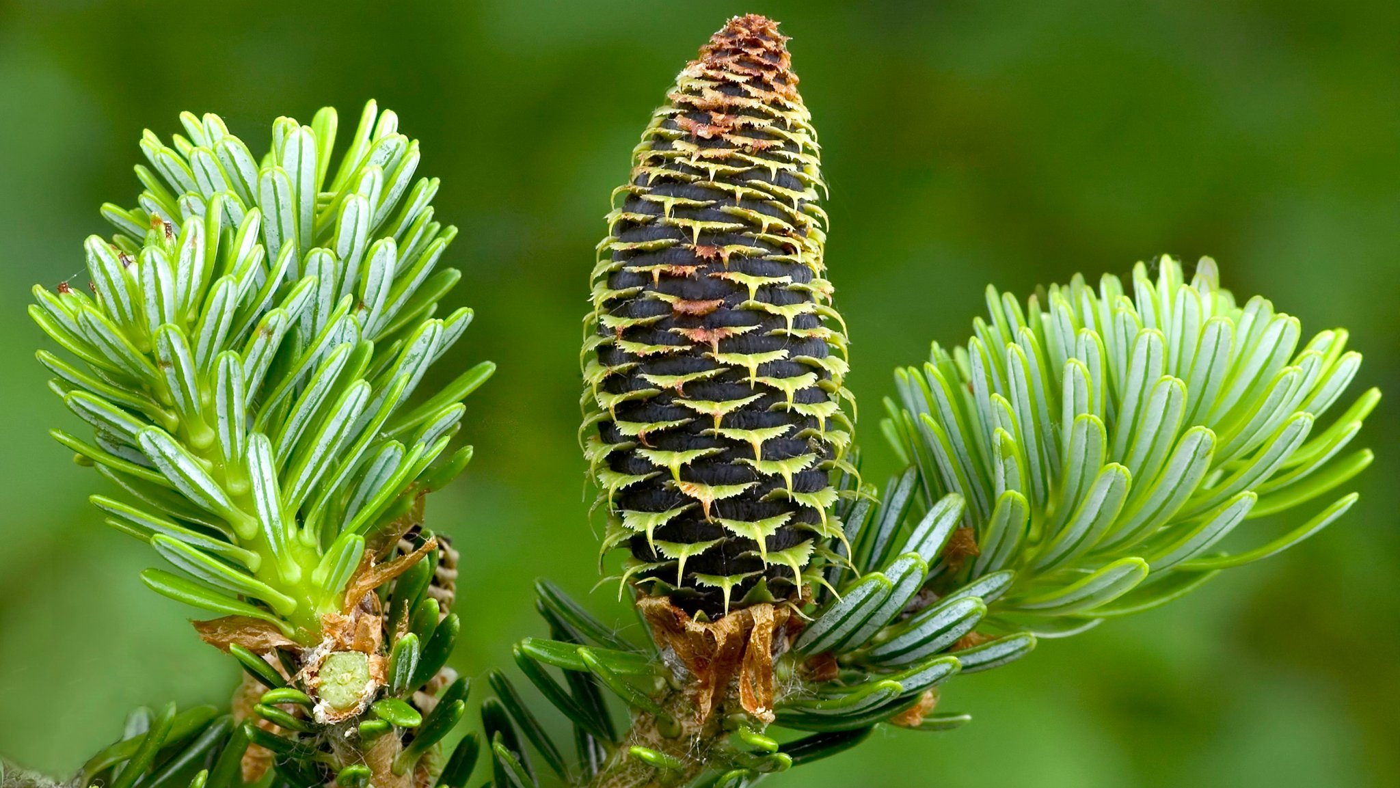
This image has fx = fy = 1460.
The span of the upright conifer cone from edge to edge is 0.026 m.
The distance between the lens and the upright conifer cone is 0.146 m.
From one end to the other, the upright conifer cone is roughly 0.061 m.
